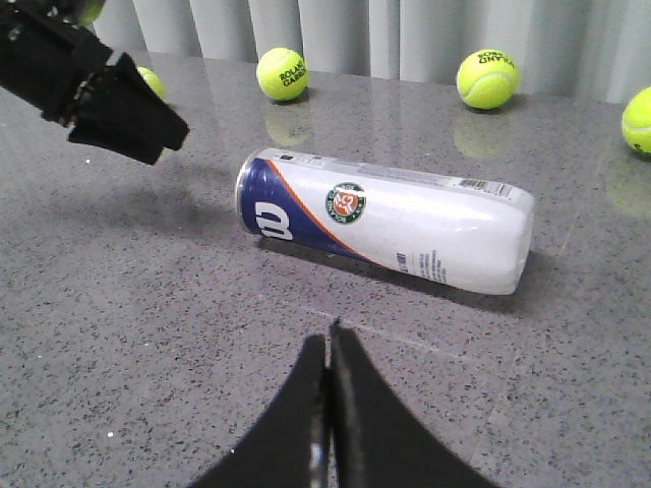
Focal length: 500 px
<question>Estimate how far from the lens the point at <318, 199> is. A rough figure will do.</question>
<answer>Roughly 344mm.</answer>
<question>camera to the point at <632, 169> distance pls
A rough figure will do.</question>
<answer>The camera is 465mm from the point at <632, 169>.</answer>
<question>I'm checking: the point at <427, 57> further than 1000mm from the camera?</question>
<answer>No.</answer>
